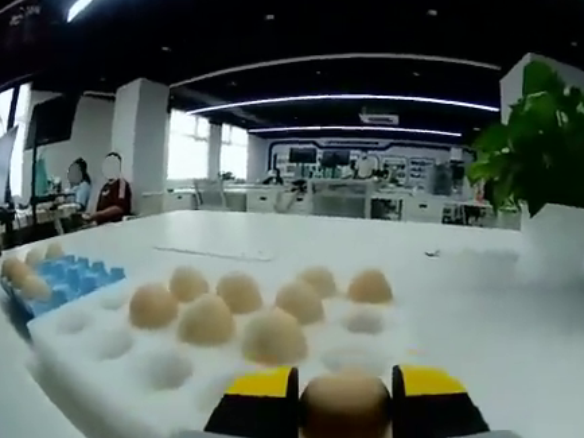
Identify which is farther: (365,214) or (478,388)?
(365,214)

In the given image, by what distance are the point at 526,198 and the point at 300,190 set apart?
8.372 feet

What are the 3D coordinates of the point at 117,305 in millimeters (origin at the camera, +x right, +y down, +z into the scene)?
(-159, 71, 210)

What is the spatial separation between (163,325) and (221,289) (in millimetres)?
59

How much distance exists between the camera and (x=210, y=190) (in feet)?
10.482

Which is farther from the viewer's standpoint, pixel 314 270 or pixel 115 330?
pixel 314 270

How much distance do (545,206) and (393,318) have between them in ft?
0.983

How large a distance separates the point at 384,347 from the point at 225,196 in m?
3.127

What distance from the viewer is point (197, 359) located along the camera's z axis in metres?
0.148

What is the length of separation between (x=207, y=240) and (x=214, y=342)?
19.48 inches

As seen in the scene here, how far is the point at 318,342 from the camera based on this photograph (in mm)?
172

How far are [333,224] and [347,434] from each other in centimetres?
81.1

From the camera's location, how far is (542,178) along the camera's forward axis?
0.267 metres

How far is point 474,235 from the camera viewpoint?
2.273ft

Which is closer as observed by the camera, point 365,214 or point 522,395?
point 522,395

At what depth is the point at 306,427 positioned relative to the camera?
8.5 cm

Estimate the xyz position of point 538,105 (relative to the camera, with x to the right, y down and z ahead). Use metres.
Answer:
(0.303, -0.156, 0.237)

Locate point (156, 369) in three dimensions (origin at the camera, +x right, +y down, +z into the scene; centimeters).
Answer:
(-8.2, 8.3, 13.4)

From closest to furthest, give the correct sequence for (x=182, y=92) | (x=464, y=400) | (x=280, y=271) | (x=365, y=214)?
(x=464, y=400) → (x=280, y=271) → (x=365, y=214) → (x=182, y=92)

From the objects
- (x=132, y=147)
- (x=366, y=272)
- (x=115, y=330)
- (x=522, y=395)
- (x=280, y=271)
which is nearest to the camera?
(x=522, y=395)

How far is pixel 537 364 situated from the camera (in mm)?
138

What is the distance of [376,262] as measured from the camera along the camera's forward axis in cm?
46.6

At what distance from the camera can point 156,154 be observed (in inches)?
171.55
